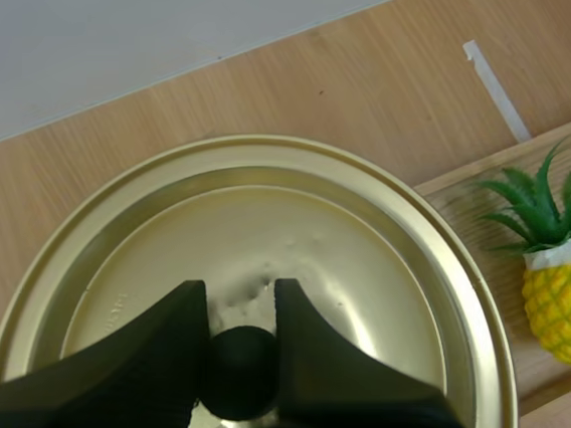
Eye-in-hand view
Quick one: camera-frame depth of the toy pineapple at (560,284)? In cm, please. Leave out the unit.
21.6

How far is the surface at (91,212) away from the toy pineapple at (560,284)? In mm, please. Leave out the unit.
241

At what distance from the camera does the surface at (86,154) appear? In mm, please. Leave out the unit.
278

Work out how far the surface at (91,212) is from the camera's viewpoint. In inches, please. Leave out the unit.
5.9

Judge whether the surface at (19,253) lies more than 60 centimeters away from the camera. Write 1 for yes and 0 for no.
0

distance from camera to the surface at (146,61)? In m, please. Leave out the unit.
0.294

